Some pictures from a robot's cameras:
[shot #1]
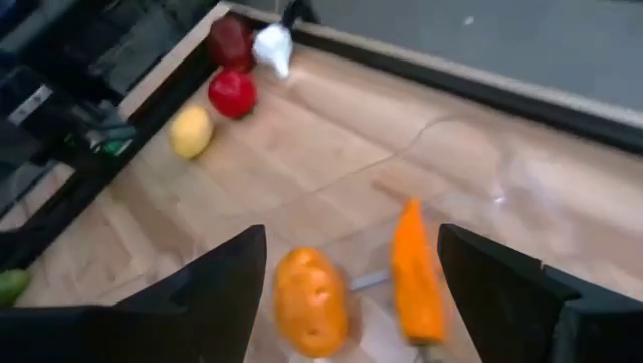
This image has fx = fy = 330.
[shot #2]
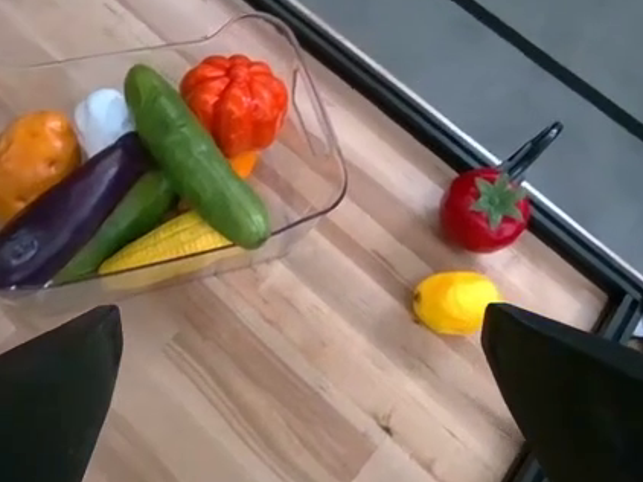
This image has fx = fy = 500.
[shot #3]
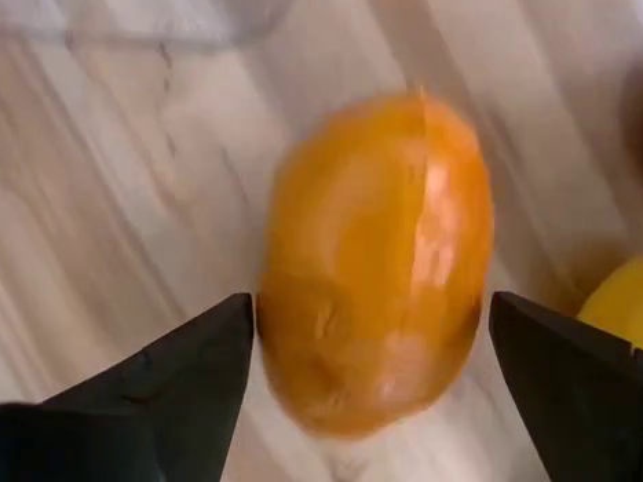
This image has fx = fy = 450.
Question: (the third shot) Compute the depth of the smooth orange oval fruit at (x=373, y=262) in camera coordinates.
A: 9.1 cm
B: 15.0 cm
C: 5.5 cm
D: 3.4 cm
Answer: A: 9.1 cm

